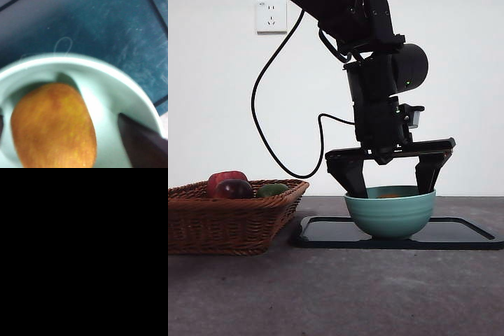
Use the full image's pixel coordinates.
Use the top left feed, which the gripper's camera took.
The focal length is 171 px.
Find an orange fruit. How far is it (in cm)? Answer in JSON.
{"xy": [53, 126], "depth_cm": 10.3}
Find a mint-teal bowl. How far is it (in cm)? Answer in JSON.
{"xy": [62, 60], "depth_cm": 12.3}
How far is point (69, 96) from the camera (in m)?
0.113
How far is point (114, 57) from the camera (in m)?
0.153
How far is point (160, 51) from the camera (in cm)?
15.5
